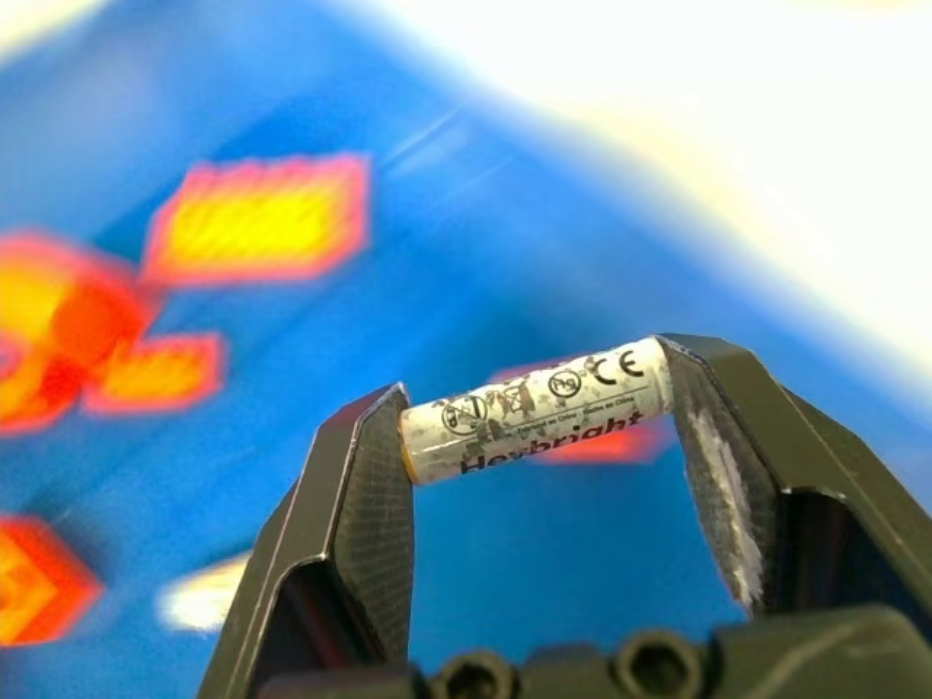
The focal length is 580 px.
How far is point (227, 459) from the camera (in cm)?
17.5
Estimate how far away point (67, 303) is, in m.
0.176
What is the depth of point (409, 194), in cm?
20.0
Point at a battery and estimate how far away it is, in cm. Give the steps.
Pixel: (590, 396)
Opposite edges: (525, 374), (546, 450)
Span in the image = √((546 - 525)² + (450 - 374)²) = 79 px
Actual span ≈ 1.3 cm
Depth = focal length × actual span / span in the image = 580 × 1.3 / 79 = 9.5 cm
